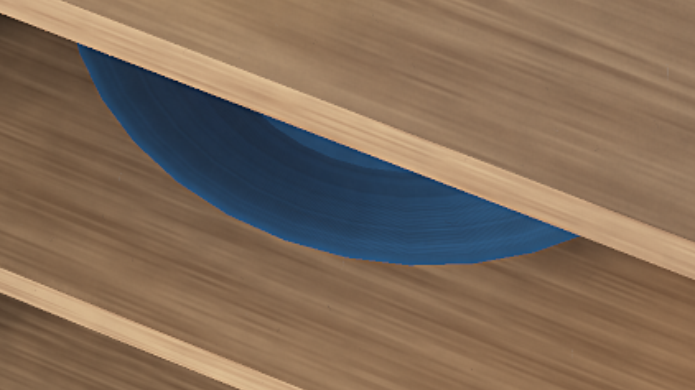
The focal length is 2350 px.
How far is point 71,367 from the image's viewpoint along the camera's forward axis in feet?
2.592

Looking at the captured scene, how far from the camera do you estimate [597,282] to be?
669 mm

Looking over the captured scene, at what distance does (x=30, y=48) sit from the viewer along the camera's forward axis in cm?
69.7

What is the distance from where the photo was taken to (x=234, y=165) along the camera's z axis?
663mm

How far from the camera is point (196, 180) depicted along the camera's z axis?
2.132 feet

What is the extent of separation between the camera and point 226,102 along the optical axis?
2.243 ft

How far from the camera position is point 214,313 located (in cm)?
65.3

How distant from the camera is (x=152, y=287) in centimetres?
65.6
